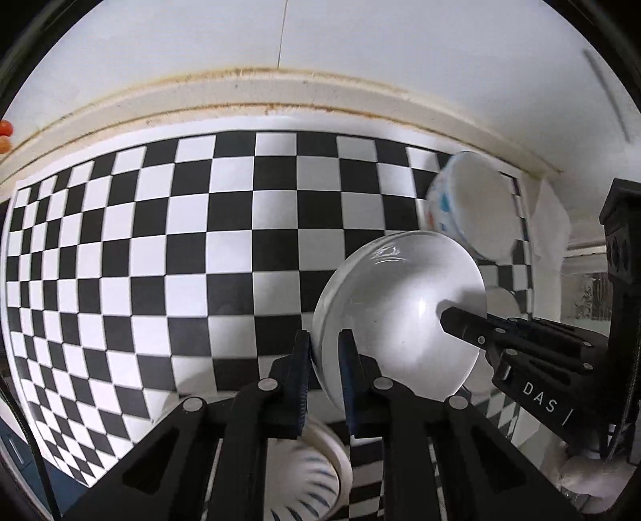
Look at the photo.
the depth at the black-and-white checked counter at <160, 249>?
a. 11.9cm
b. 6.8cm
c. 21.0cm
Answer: c. 21.0cm
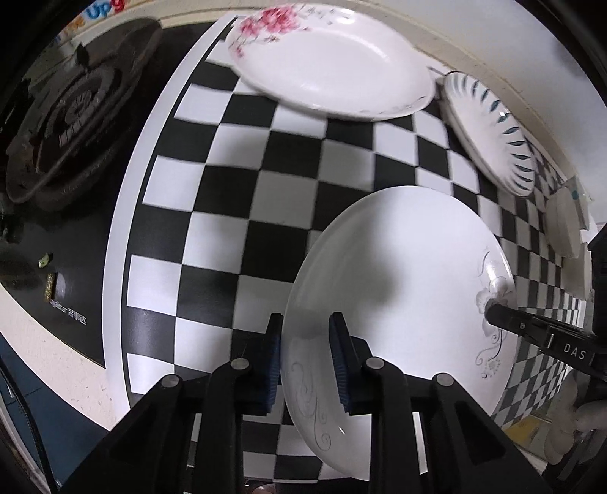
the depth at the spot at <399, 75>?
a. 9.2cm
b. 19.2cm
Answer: b. 19.2cm
